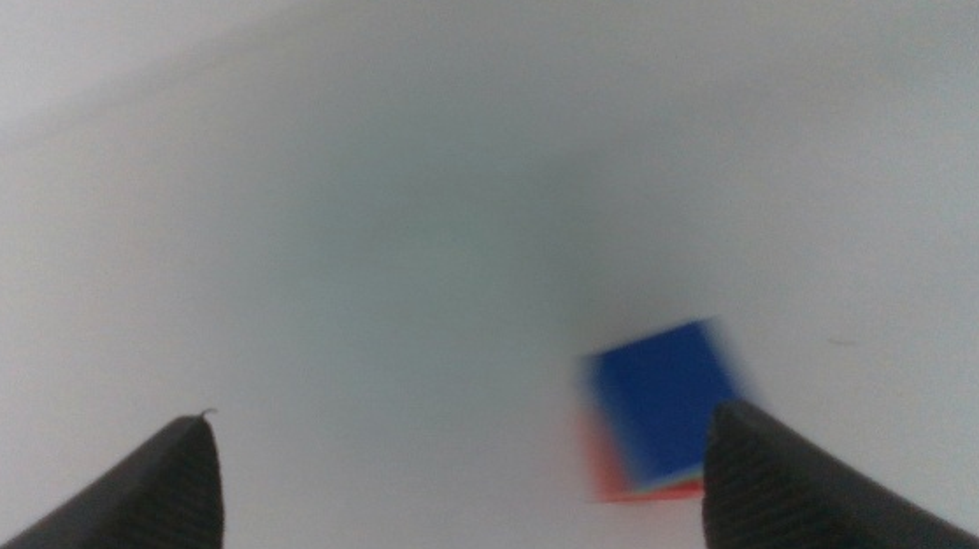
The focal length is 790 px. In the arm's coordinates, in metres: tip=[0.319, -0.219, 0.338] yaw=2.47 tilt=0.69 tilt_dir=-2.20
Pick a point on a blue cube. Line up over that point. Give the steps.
Blue cube: pixel (665, 402)
Going straight down, the gripper lands at: (475, 514)
Offset right in the picture ≈ 0.069 m
Offset up in the picture ≈ 0.033 m
Picture right, in the arm's axes = (cos(yaw), sin(yaw)) = (cos(2.47), sin(2.47)) = (-0.783, 0.622)
Picture up, in the arm's axes = (-sin(yaw), cos(yaw)) = (-0.622, -0.783)
Move = offset right * picture right + offset up * picture up = 0.069 * (-0.783, 0.622) + 0.033 * (-0.622, -0.783) = (-0.075, 0.017) m
Goal = tip + move = (0.319, -0.219) + (-0.075, 0.017) = (0.244, -0.202) m
Length of the move = sqrt((-0.075)^2 + 0.017^2) = 0.077 m
Lined up to begin with (within 0.02 m)? 0.077 >= 0.02, so no
